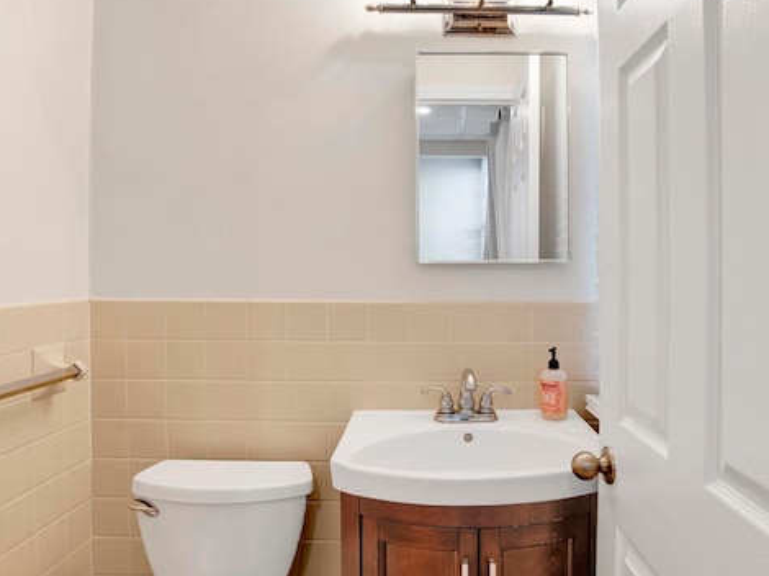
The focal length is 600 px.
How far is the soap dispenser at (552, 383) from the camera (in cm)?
160.5
